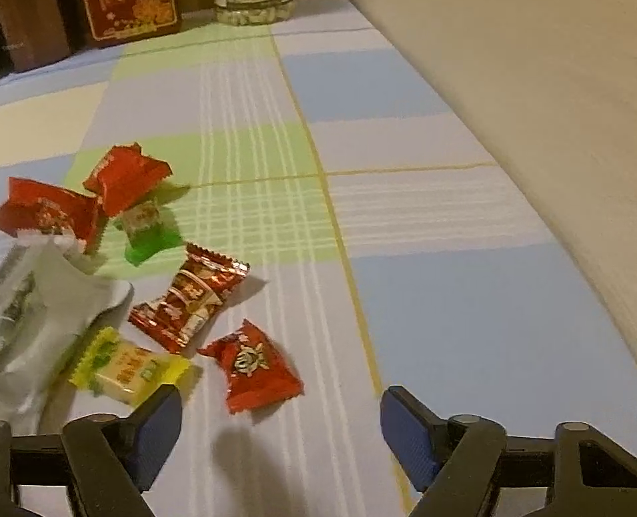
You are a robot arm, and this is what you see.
From the lens, the point at (195, 225) is about 0.276 m away.
The vector from the point at (559, 14) to the point at (517, 352) has a length of 0.177 m.
Relative to the camera, the point at (315, 460) sits at a depth of 0.173 m.
Comparing the point at (81, 492) and the point at (79, 258), the smaller distance from the camera belongs to the point at (81, 492).
A string stretched from the point at (315, 460) to the point at (79, 258) would measure 0.165 m.
The picture puts the point at (264, 322) at a depth of 0.223 m.
The distance of the point at (264, 322) from the point at (195, 225) is about 0.084 m.
